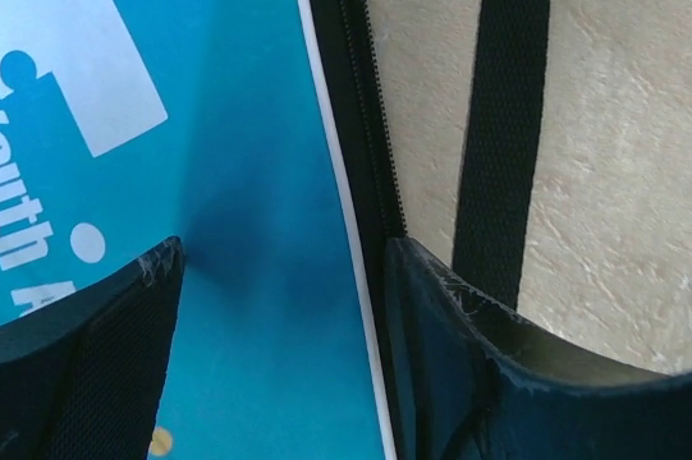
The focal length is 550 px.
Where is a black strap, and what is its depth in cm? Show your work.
Pixel: (513, 22)
Opposite edges: (473, 70), (544, 79)
Apparent span = sqrt((544 - 473)^2 + (79 - 70)^2) = 72 px
True span: about 1.9 cm
Distance from the camera = focal length * true span / apparent span = 550 * 1.9 / 72 = 14.5 cm
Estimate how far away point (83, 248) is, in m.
0.16
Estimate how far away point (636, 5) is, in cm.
14.3
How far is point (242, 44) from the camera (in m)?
0.15
